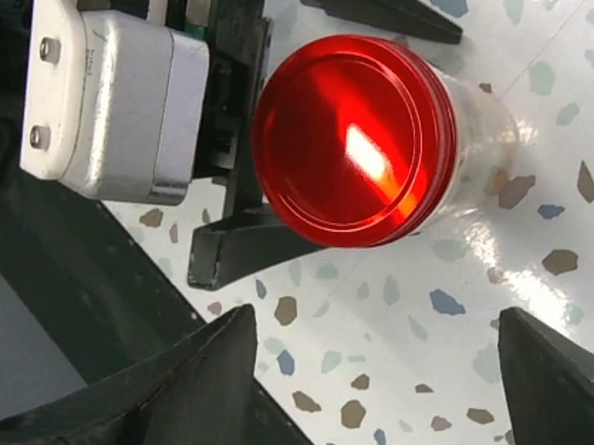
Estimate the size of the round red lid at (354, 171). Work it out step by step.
Physical span ≈ 6.1 cm
Edge pixels: (354, 36), (354, 246)
Apparent span = 246 - 36 = 210 px
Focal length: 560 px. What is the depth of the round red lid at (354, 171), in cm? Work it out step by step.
Distance = focal length · physical span / apparent span = 560 · 6.1 / 210 = 16.3 cm
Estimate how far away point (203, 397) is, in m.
0.104
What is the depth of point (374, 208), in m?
0.164
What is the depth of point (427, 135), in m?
0.154
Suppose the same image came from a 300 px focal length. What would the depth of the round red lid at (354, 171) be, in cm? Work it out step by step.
Distance = focal length · physical span / apparent span = 300 · 6.1 / 210 = 8.7 cm
